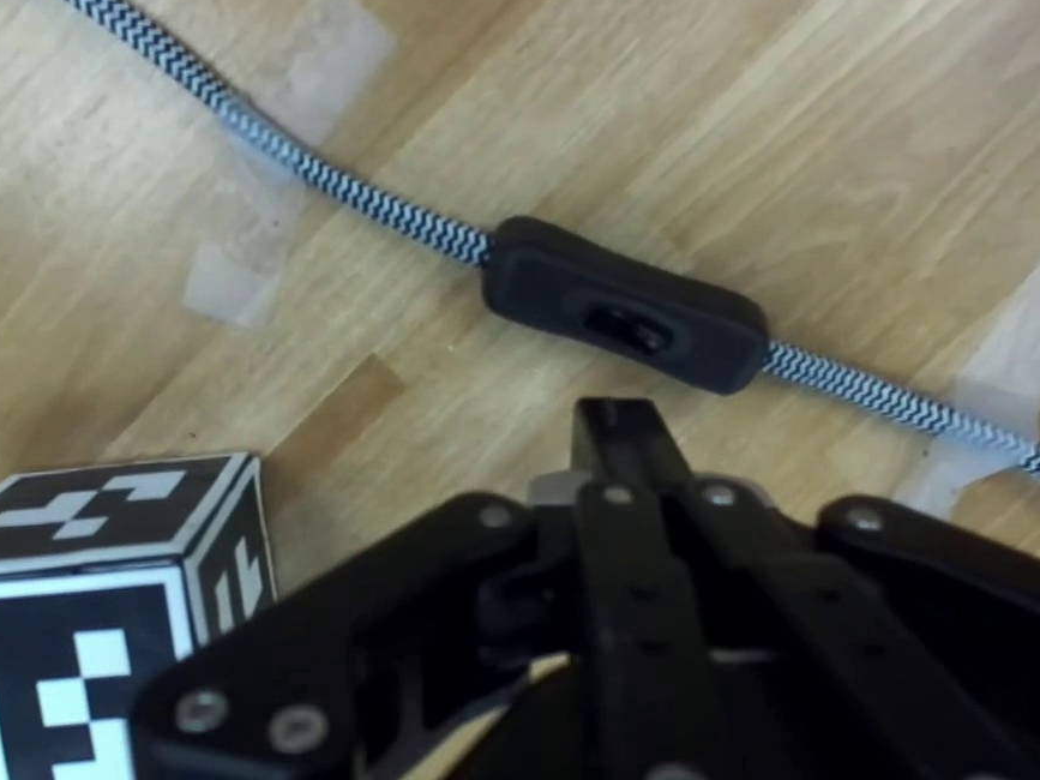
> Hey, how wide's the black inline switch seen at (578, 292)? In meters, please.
0.019 m
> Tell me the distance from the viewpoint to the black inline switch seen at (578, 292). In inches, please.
6.7 in
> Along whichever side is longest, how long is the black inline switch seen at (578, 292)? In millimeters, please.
57 mm
